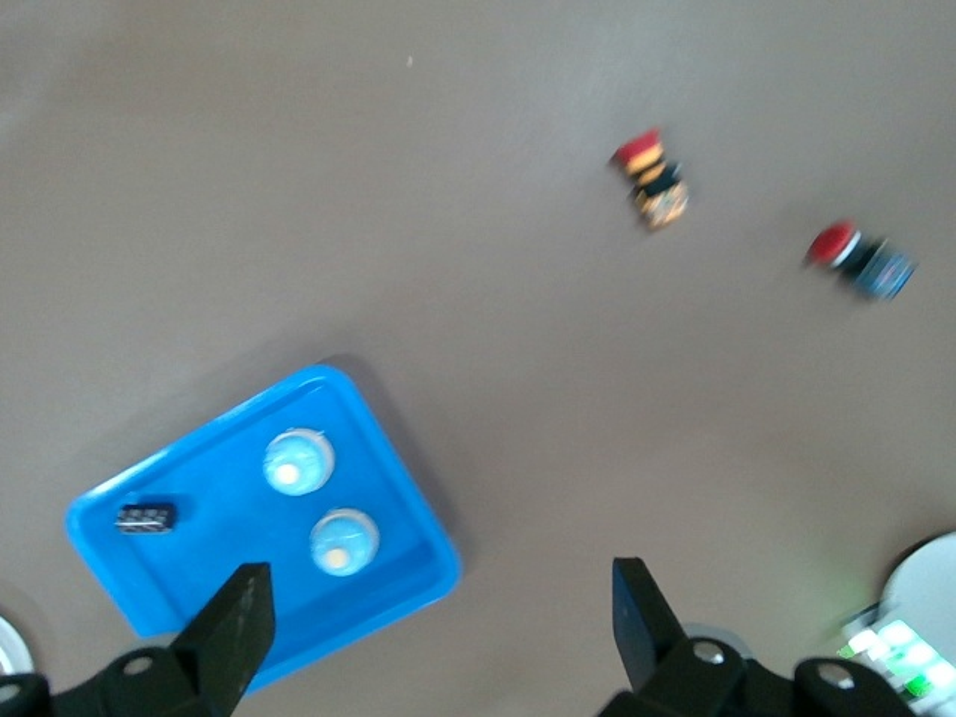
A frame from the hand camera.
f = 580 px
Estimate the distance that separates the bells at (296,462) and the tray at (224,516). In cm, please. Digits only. 12.3
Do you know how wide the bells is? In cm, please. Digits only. 6.3
